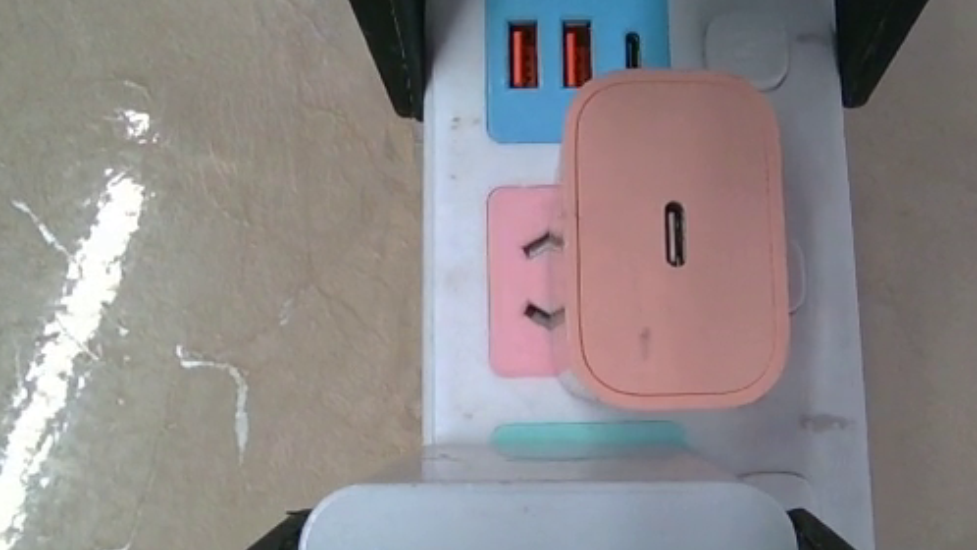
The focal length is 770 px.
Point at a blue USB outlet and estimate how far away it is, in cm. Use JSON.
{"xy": [560, 24], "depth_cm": 14.1}
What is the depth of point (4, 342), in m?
0.180
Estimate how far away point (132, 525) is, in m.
0.175
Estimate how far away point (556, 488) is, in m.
0.082
